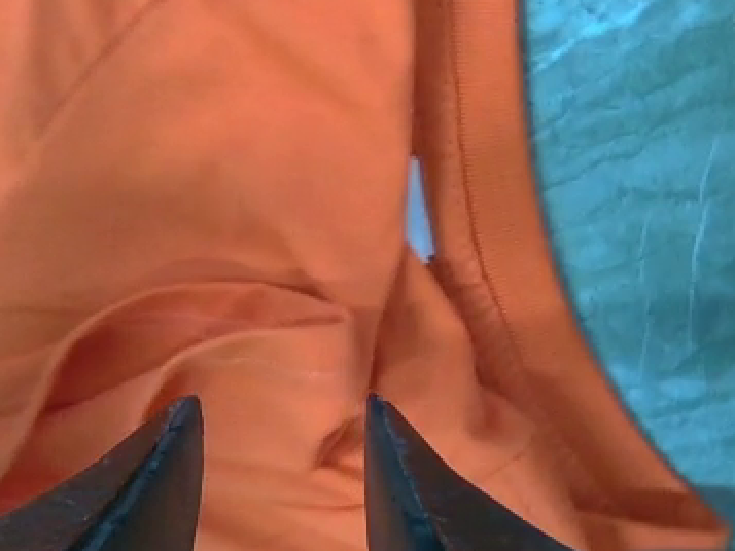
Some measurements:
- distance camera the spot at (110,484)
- 0.098 meters
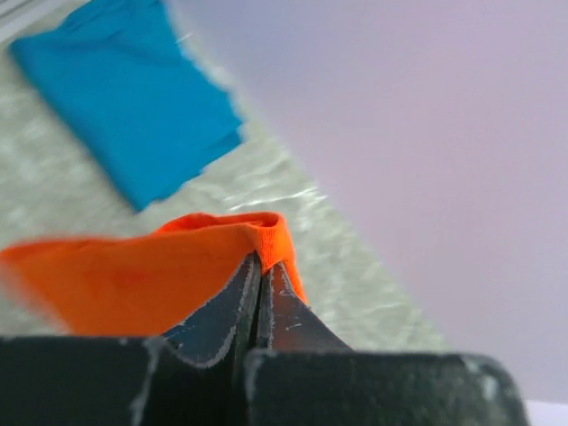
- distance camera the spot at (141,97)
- 0.529 meters
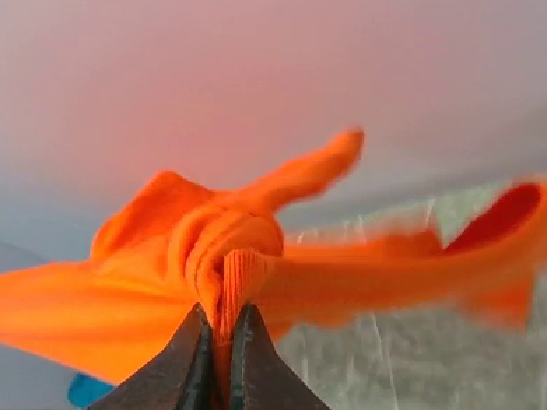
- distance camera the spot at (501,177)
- 0.579 meters
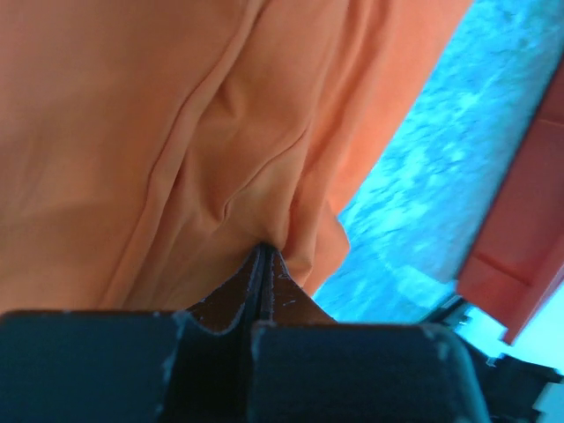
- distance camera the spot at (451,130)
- 0.216 meters
